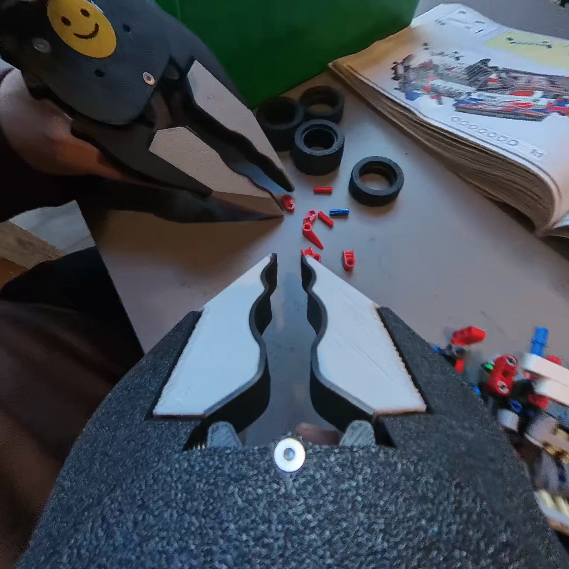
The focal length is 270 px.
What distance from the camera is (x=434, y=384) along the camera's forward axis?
6.9 centimetres

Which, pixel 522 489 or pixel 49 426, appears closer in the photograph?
pixel 522 489

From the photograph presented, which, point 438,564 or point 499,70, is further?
point 499,70

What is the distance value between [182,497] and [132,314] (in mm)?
175

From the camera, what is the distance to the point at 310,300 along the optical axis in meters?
0.105

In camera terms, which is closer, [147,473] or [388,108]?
[147,473]

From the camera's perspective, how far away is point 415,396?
66 mm

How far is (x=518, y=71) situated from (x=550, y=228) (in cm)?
16.9

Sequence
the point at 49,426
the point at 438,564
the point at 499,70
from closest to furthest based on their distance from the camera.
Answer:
the point at 438,564
the point at 49,426
the point at 499,70

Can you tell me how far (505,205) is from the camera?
21.5cm

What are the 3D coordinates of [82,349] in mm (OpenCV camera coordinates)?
(-150, 49, 202)

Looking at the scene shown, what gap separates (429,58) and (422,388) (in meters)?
0.341

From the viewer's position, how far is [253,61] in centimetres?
22.4

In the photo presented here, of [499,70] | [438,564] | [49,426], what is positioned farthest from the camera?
[499,70]

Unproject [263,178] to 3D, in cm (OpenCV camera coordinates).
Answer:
(-1.7, -9.2, 23.3)

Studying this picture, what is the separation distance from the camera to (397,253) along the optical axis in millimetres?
203

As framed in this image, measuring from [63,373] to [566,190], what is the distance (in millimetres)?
368

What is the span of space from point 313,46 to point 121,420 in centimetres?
32.1

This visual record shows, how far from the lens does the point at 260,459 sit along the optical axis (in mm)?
51

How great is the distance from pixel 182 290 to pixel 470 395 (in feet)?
0.602

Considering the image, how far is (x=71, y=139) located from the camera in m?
0.159

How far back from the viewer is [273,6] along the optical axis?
19.9 centimetres

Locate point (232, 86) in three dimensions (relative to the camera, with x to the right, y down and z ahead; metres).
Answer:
(-0.034, -0.130, 0.176)
